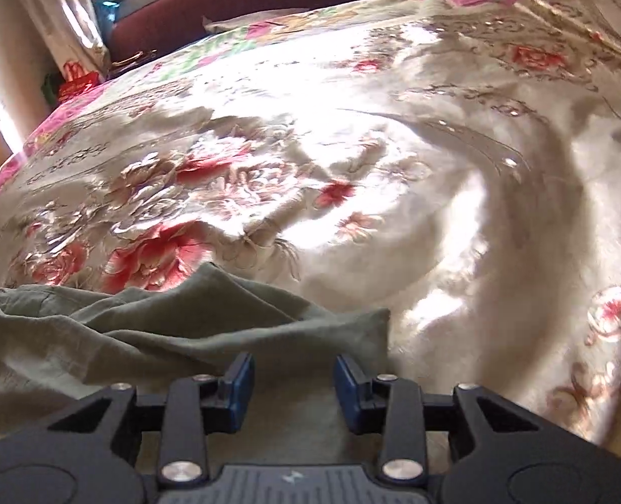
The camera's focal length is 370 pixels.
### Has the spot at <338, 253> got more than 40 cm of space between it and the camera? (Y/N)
N.

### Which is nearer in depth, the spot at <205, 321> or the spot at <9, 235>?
The spot at <205, 321>.

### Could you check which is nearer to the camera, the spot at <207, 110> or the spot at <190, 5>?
The spot at <207, 110>.

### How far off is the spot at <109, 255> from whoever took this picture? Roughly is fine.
31 cm.

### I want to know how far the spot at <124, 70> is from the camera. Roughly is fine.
167 cm.

